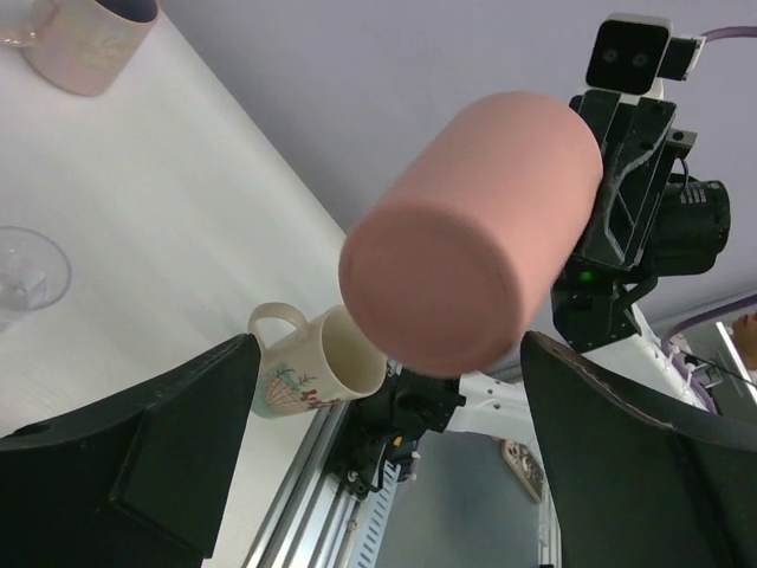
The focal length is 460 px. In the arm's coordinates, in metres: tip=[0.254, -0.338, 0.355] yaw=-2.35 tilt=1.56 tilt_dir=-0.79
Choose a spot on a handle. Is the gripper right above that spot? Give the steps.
Handle: at (275, 310)
Where the gripper would land: (387, 344)
Offset right in the picture ≈ 0.087 m (measured parallel to the ground, though from here the point appears left of the landing spot)
Offset up in the picture ≈ 0.171 m
Picture right, in the arm's axes = (cos(yaw), sin(yaw)) = (cos(-2.35), sin(-2.35)) = (-0.703, -0.711)
Picture up, in the arm's axes = (-sin(yaw), cos(yaw)) = (0.711, -0.703)
Move = offset right × picture right + offset up × picture up = 0.087 × (-0.703, -0.711) + 0.171 × (0.711, -0.703) = (0.060, -0.182) m
Goal = tip + move = (0.254, -0.338) + (0.060, -0.182) = (0.314, -0.520) m
Length of the move = √(0.060² + (-0.182)²) = 0.192 m
Lined up (within 0.02 m)? 0.192 ≥ 0.02, so no
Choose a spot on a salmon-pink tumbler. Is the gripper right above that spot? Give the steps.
Salmon-pink tumbler: at (451, 265)
Where the gripper would land: (387, 344)
Offset right in the picture ≈ -0.013 m (measured parallel to the ground, though from here the point appears right of the landing spot)
Offset up in the picture ≈ 0.004 m
Picture right, in the arm's axes = (cos(yaw), sin(yaw)) = (cos(-2.35), sin(-2.35)) = (-0.703, -0.711)
Picture up, in the arm's axes = (-sin(yaw), cos(yaw)) = (0.711, -0.703)
Move = offset right × picture right + offset up × picture up = -0.013 × (-0.703, -0.711) + 0.004 × (0.711, -0.703) = (0.012, 0.006) m
Goal = tip + move = (0.254, -0.338) + (0.012, 0.006) = (0.266, -0.332) m
Length of the move = √(0.012² + 0.006²) = 0.013 m
Lined up (within 0.02 m)? 0.013 < 0.02, so yes
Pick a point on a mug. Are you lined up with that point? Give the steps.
Mug: at (324, 363)
Where the gripper would land: (387, 344)
Offset right in the picture ≈ 0.134 m (measured parallel to the ground, though from here the point appears left of the landing spot)
Offset up in the picture ≈ 0.129 m (measured parallel to the ground, though from here the point appears below the landing spot)
Picture right, in the arm's axes = (cos(yaw), sin(yaw)) = (cos(-2.35), sin(-2.35)) = (-0.703, -0.711)
Picture up, in the arm's axes = (-sin(yaw), cos(yaw)) = (0.711, -0.703)
Move = offset right × picture right + offset up × picture up = 0.134 × (-0.703, -0.711) + 0.129 × (0.711, -0.703) = (-0.002, -0.186) m
Goal = tip + move = (0.254, -0.338) + (-0.002, -0.186) = (0.252, -0.524) m
Length of the move = √((-0.002)² + (-0.186)²) = 0.186 m
Lined up (within 0.02 m)? 0.186 ≥ 0.02, so no
